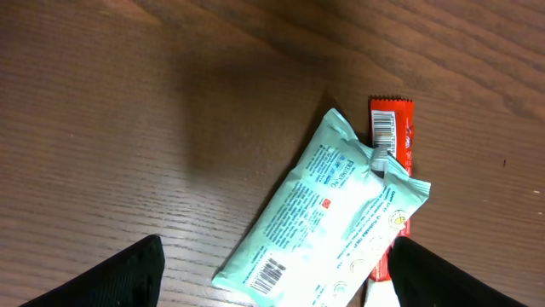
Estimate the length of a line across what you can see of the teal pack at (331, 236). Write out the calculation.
Actual size ≈ 7.5 cm
Endpoints: (273, 197), (374, 265)
Size in the image = √((374 - 273)² + (265 - 197)²) = 122 px
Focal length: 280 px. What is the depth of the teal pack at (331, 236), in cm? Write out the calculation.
Depth = focal length × actual size / size in the image = 280 × 7.5 / 122 = 17.2 cm
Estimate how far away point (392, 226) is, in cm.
16.2
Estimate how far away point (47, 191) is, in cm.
16.1
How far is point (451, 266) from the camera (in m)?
0.07
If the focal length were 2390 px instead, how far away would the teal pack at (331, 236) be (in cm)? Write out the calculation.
Depth = focal length × actual size / size in the image = 2390 × 7.5 / 122 = 146.9 cm
